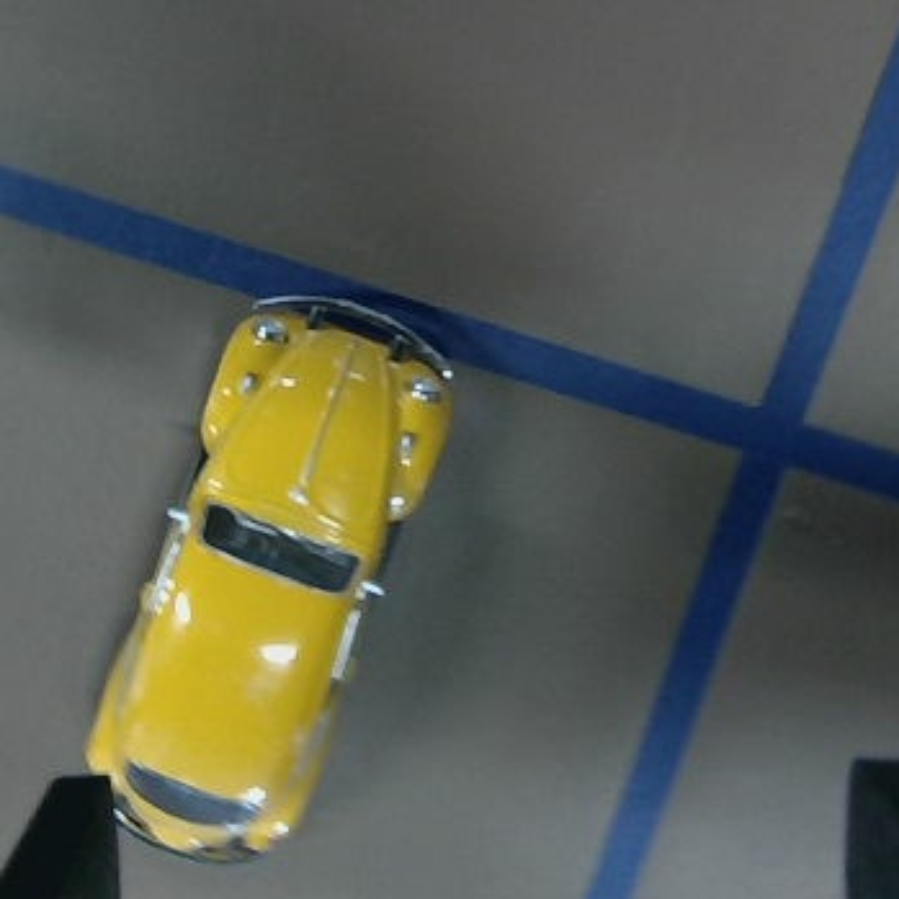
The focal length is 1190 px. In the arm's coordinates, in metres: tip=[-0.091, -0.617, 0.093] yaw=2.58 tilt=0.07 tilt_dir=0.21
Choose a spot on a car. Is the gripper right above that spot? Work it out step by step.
Car: pixel (328, 408)
Going straight down, the gripper lands at: (459, 576)
Offset right in the image ≈ -0.024 m
Offset up in the image ≈ 0.043 m
Image right, in the arm's axes = (cos(yaw), sin(yaw)) = (cos(2.58), sin(2.58)) = (-0.846, 0.533)
Image up, in the arm's axes = (-sin(yaw), cos(yaw)) = (-0.533, -0.846)
Move = offset right × image right + offset up × image up = -0.024 × (-0.846, 0.533) + 0.043 × (-0.533, -0.846) = (-0.003, -0.049) m
New position = tip + move = (-0.091, -0.617) + (-0.003, -0.049) = (-0.094, -0.666) m
Distance to move = √((-0.003)² + (-0.049)²) = 0.049 m
Lined up (within 0.02 m)? 0.049 ≥ 0.02, so no
